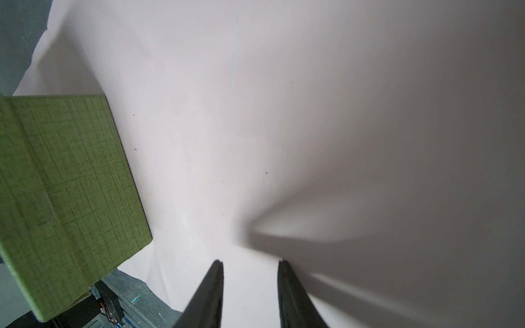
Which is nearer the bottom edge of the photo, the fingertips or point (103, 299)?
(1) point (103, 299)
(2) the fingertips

(1)

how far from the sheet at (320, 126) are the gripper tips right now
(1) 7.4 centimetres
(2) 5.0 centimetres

(1)

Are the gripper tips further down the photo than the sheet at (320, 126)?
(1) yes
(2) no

(1)

